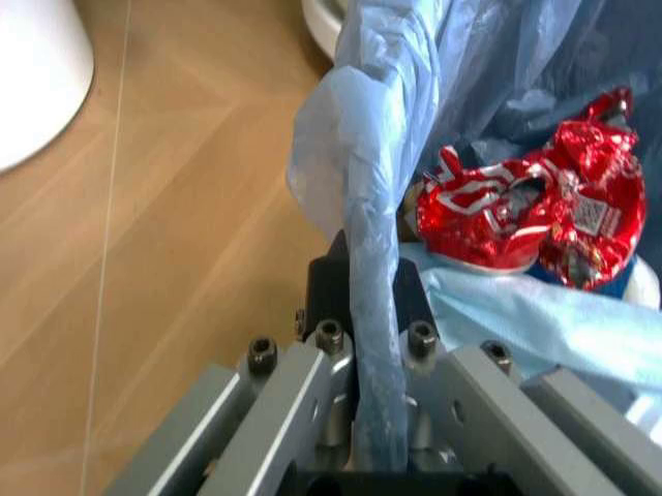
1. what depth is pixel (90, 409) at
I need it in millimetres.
399
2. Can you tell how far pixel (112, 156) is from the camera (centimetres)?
54.0
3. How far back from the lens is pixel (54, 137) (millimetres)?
543
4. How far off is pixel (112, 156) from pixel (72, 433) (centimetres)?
31.9
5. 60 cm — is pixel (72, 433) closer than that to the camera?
yes
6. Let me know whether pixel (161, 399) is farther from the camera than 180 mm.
yes
